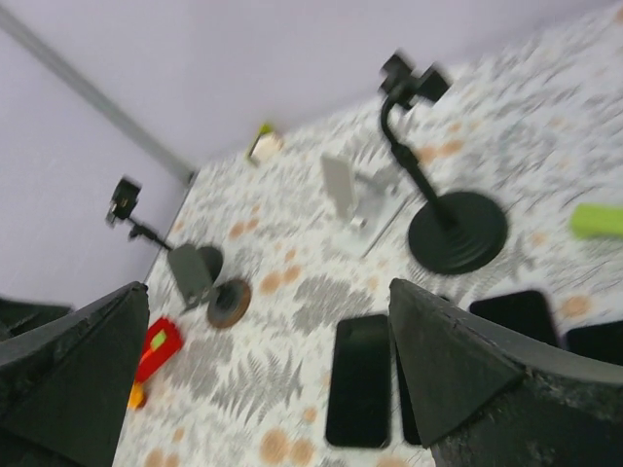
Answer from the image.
Operator: How far do the fingertips need to slide left or right to match up with the glossy black smartphone at (356, 428)? Roughly is fine. Use a full sentence.
Robot: The arm's lateral step to align the jaws with the glossy black smartphone at (356, 428) is 88 mm right.
Operator: need to line the fingers up with the green block at (598, 219), which way, left or right? Use a full sentence.
Robot: With the gripper as reference, the green block at (598, 219) sits to the right.
Operator: Is the glossy black smartphone at (356, 428) beyond where the jaws end up after a 20 mm advance along their pointing direction? Write 1 for yes and 0 for no.
Robot: 1
Operator: How far does the arm still need to advance before the fingertips are even with the green block at (598, 219)? Roughly is fine. Use a full sentence.
Robot: Only counting the approach direction, the green block at (598, 219) is forward of the fingertip plane by 170 mm.
